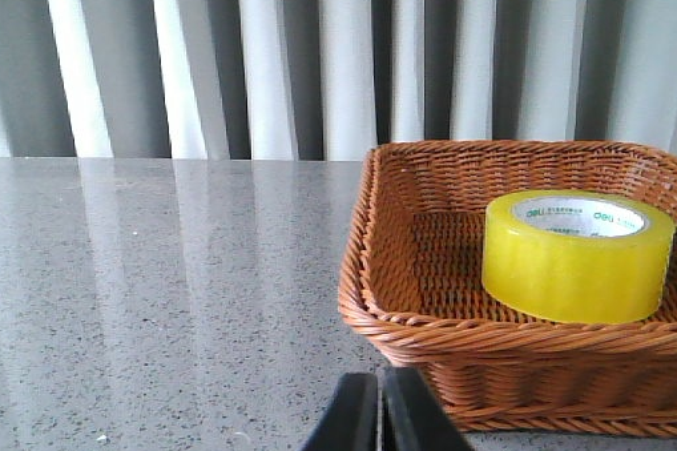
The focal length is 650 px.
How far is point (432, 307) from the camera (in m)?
0.40
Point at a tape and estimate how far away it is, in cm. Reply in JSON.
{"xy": [571, 254], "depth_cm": 35.5}
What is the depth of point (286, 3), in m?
0.72
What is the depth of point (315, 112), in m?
0.79
